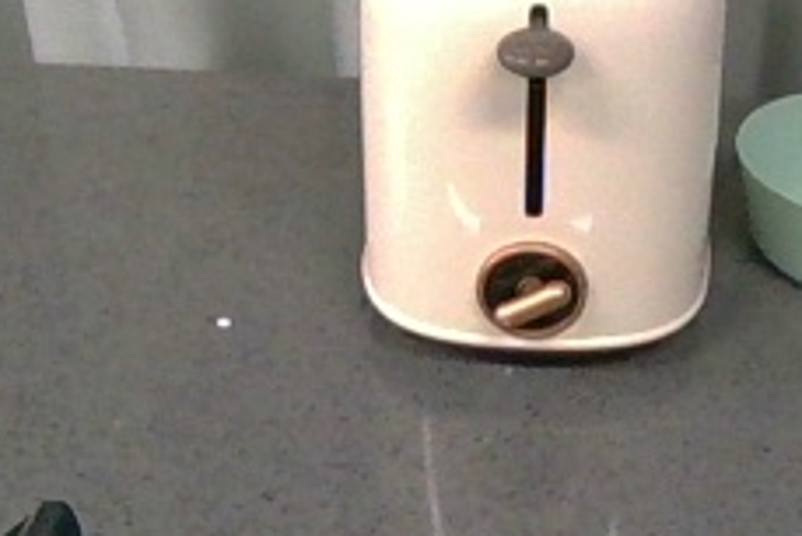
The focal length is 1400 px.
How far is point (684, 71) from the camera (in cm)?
47.1
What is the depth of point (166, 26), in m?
0.755
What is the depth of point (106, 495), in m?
0.471
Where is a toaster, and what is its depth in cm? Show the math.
Pixel: (537, 71)
Endpoints: (362, 73), (719, 73)
Size in the image = 719 - 362 = 357 px
Actual size ≈ 12.3 cm
Depth = focal length · actual size / size in the image = 1400 · 12.3 / 357 = 48.2 cm
